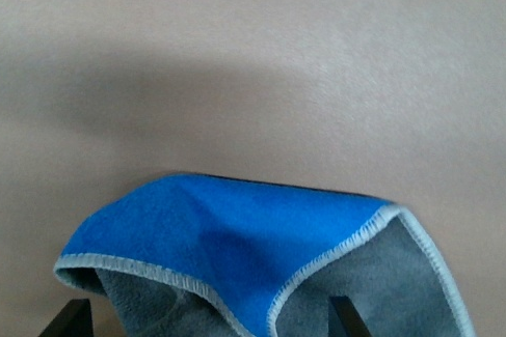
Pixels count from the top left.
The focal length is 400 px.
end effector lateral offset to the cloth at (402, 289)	right 9.0 cm
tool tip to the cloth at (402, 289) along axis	2.7 cm
